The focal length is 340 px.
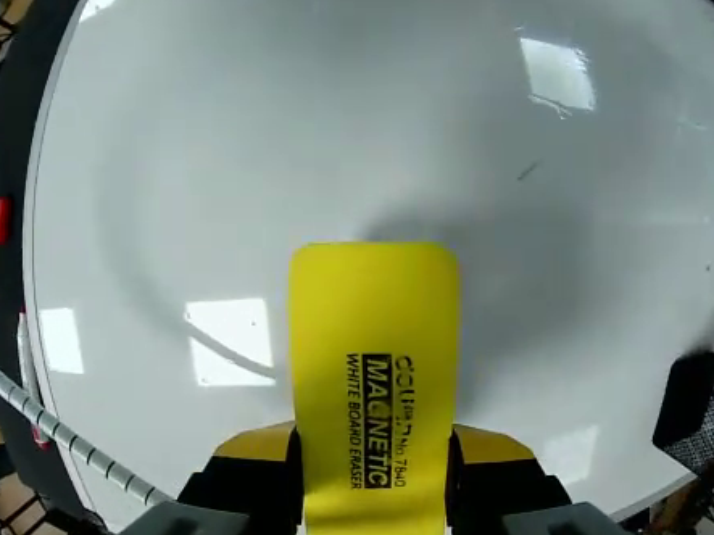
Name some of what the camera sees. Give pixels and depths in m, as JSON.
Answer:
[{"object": "whiteboard", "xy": [334, 65], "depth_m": 0.159}, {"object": "eraser", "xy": [377, 387], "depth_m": 0.086}]

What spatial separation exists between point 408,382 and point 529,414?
123 mm

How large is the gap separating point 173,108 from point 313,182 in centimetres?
10.1

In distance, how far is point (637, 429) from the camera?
0.522 feet

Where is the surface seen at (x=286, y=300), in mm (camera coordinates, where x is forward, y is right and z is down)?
(162, -34, 16)

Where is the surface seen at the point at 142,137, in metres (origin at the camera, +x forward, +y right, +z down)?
(0.162, -0.128, -0.078)

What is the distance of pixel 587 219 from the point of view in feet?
0.515

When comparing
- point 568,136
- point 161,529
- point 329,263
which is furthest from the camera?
point 568,136

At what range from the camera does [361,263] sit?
8.9 centimetres

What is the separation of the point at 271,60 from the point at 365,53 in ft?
0.169

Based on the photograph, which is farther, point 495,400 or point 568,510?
point 495,400

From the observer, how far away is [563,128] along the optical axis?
0.511 feet

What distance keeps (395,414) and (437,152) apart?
0.411 ft

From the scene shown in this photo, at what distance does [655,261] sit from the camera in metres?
0.156

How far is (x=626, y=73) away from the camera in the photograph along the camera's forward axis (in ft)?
0.498

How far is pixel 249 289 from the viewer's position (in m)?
0.162

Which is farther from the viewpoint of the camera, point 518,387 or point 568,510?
point 518,387

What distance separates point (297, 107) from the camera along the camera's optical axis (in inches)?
6.30
